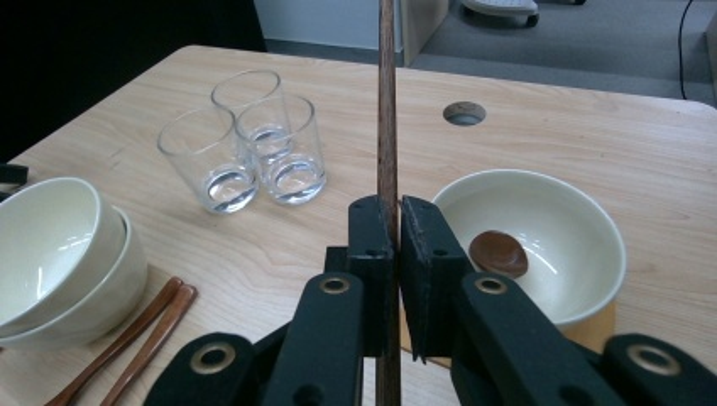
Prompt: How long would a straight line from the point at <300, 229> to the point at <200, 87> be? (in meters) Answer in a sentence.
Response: Between the point at <300, 229> and the point at <200, 87>, the distance is 0.357 meters.

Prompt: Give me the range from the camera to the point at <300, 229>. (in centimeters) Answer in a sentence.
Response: The point at <300, 229> is at a depth of 35.0 centimeters.

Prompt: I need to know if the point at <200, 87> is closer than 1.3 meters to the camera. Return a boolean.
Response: True

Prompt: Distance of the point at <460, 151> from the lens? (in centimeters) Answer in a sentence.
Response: From the viewpoint of this photo, the point at <460, 151> is 39.3 centimeters away.

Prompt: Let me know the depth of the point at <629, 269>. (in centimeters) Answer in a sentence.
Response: The point at <629, 269> lies at roughly 27.8 centimeters from the camera.

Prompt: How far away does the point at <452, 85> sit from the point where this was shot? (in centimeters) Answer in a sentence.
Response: The point at <452, 85> has a depth from the camera of 47.8 centimeters.

